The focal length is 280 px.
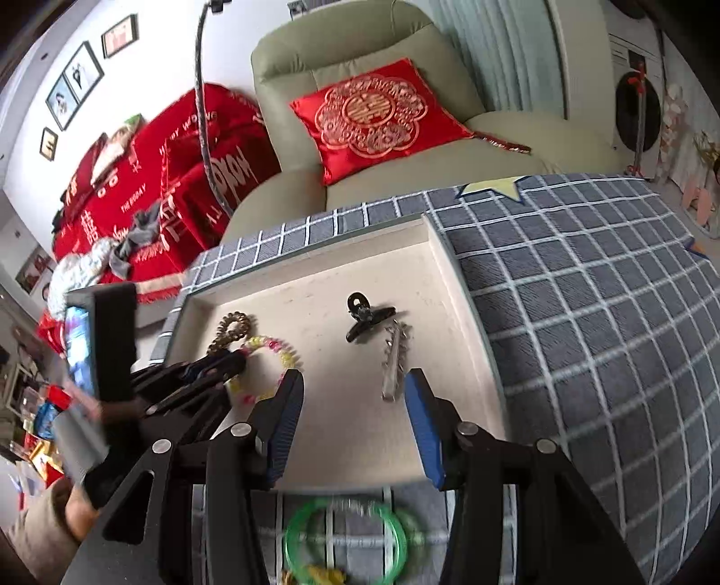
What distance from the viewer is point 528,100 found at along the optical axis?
569 millimetres

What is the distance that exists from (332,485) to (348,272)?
0.191 m

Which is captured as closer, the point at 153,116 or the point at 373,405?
the point at 373,405

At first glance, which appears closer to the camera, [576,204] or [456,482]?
[456,482]

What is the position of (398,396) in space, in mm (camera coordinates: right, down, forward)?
(31, 61, 181)

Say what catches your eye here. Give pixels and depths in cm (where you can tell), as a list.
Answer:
- green bangle (347, 538)
- silver hair clip (395, 356): 19.3 cm
- grey checked cloth (584, 315): 16.2 cm

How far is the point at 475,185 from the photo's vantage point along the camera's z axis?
299 mm

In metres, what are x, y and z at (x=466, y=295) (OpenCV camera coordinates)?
(0.076, -0.008, 0.174)

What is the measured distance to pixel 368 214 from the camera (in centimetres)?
32.8

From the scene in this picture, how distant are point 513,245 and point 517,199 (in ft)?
0.277

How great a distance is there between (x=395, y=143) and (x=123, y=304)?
2.260 feet

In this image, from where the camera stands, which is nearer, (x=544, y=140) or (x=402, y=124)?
(x=544, y=140)

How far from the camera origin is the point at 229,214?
0.665m

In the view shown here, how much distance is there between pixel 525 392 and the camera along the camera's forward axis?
0.498 feet

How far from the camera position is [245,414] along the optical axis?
207 mm

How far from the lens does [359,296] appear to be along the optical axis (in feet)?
0.705

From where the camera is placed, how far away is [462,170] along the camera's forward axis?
48.1 cm

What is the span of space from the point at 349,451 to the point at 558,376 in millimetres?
152
